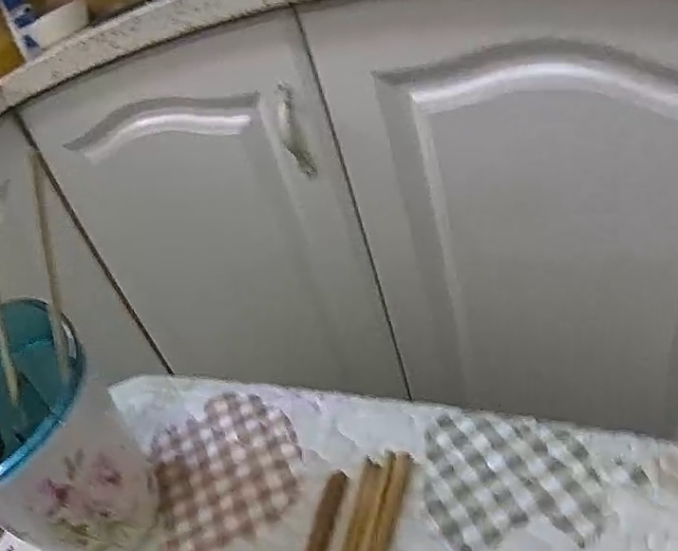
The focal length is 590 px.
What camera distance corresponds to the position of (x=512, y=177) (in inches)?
21.19

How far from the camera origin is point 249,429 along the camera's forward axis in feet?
1.228

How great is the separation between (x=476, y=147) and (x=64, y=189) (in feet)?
1.910

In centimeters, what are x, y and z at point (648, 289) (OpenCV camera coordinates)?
(31.3, -0.2, 54.5)

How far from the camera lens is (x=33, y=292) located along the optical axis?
2.508 ft

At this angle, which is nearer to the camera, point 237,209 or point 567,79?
point 567,79

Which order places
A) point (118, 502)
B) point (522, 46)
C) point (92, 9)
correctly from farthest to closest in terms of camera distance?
point (92, 9)
point (522, 46)
point (118, 502)

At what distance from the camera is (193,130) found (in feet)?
2.118

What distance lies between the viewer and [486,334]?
680 millimetres

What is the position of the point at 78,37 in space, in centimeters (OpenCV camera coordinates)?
(-29.3, -29.3, 59.2)

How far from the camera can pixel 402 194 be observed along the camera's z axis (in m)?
0.601

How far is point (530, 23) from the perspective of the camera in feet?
1.435

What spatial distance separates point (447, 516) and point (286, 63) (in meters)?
0.441

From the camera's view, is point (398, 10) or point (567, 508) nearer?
point (567, 508)

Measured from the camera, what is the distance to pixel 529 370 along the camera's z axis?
68.9 centimetres

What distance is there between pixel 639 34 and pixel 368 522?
417 millimetres

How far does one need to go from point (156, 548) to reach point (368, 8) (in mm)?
457

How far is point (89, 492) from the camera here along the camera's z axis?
28.7cm

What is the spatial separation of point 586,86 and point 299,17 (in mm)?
260

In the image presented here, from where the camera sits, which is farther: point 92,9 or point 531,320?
point 92,9

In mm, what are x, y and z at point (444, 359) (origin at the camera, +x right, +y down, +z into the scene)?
(136, 106, 738)

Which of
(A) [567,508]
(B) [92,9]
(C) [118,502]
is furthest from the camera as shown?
(B) [92,9]

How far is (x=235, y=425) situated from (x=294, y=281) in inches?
14.87
